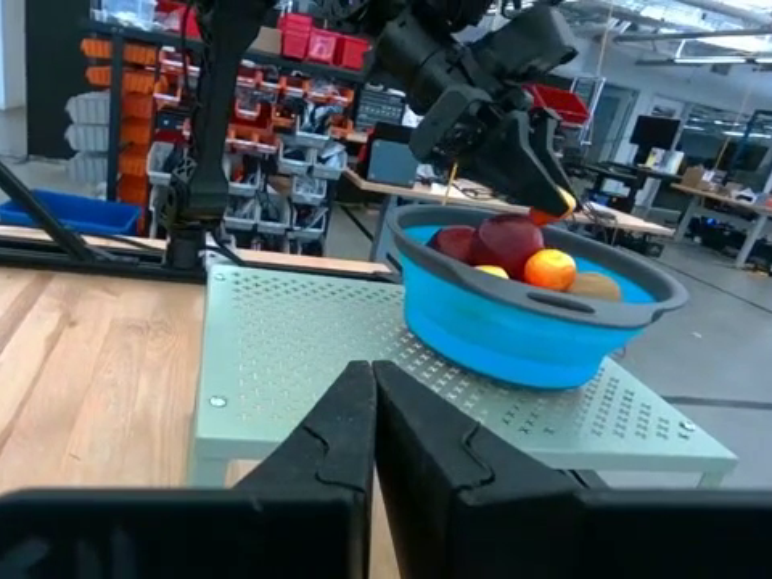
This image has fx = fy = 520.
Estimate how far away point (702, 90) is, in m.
4.94
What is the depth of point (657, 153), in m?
4.65
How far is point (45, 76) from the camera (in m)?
3.70
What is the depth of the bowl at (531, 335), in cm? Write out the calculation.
Physical size ≈ 14.2 cm
Edges: (402, 275), (642, 329)
Size in the image = √((642 - 402)² + (329 - 275)²) = 246 px
Distance = focal length × physical size / size in the image = 520 × 14.2 / 246 = 30.0 cm
